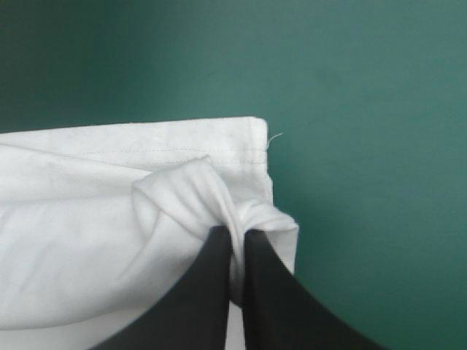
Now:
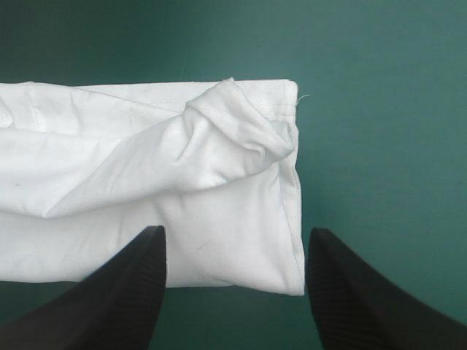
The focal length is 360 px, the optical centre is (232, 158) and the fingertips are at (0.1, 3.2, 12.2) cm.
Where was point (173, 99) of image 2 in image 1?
[106, 148]
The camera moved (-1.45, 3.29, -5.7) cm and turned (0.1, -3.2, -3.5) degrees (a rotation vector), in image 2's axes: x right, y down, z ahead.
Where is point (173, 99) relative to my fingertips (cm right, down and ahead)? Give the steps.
Same point in image 1: (106, 148)
Lens distortion: small
Corrected for the turn = (106, 148) rotated by (-0.1, 3.2, 3.5) degrees = (129, 142)
Parallax in x = 129 − 173 = -44 px
Pixels from centre = 129 − 232 = -103 px
Depth = (focal length × move right − pixels from centre × move ahead) / parallax = (360 × (-1.45) − (-103) × (-5.7)) / (-44) = (-522 − 587.1) / (-44) = -1109.1 / (-44) = 25.2 cm
Right of the camera = (x − centre x) × depth / focal length = (173 − 232) × 25.2 / 360 = -4.1 cm
Down from the camera = (y − centre y) × depth / focal length = (99 − 158) × 25.2 / 360 = -4.1 cm
From the fingertips = (right, down, depth) − fingertips = (-4.1, -4.1, 25.2) − (0.1, 3.2, 12.2) = (-4.2, -7.3, 13.0) cm
Is that point where the fingertips would close? no
